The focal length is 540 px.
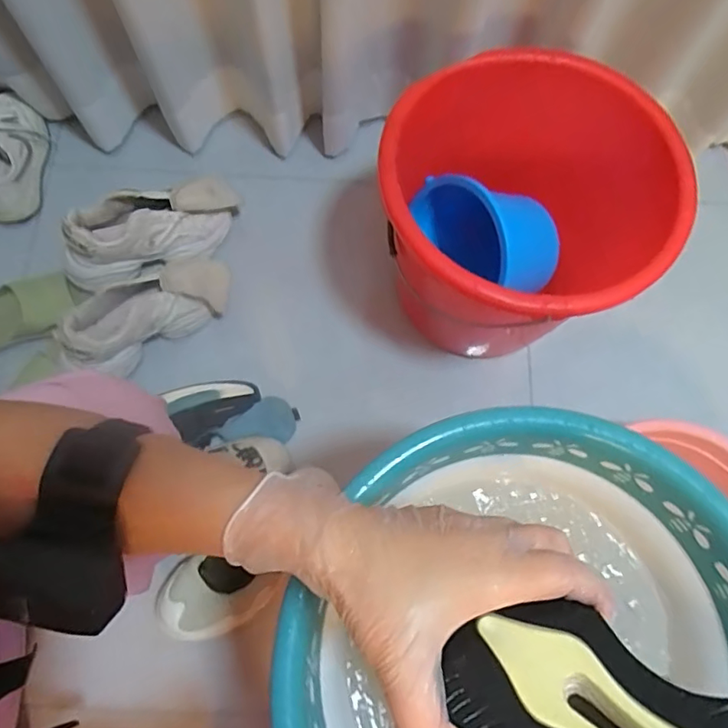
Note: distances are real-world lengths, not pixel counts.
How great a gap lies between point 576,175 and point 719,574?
0.511 m

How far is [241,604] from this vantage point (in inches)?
26.70

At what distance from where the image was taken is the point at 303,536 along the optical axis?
25.0 cm

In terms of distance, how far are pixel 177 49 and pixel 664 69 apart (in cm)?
67.0

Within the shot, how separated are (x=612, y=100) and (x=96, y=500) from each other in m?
0.691

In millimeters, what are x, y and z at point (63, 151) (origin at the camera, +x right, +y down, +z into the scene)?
(-476, -337, 849)

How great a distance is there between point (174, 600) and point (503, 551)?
544mm

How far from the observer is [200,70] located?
80.7cm

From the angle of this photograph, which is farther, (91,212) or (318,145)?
(318,145)

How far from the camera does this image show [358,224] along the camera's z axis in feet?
3.253

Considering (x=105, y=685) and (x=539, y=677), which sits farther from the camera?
(x=105, y=685)

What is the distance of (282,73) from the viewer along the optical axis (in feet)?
2.756

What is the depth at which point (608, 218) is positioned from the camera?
72.5 cm

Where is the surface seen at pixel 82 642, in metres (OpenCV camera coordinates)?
(-0.360, 0.356, 0.687)

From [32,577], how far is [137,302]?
0.528 metres

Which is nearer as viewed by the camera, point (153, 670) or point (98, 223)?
point (153, 670)

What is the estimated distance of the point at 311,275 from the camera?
108.0 cm

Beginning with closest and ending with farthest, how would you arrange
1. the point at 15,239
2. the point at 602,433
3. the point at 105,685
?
the point at 602,433 < the point at 105,685 < the point at 15,239

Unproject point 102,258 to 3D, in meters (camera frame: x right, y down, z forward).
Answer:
(-0.365, -0.148, 0.751)

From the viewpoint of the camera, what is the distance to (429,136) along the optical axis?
67.0 cm

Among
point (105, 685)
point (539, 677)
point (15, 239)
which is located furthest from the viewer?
point (15, 239)

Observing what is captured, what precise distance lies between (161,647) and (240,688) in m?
0.117

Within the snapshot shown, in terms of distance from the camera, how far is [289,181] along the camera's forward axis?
0.913 meters
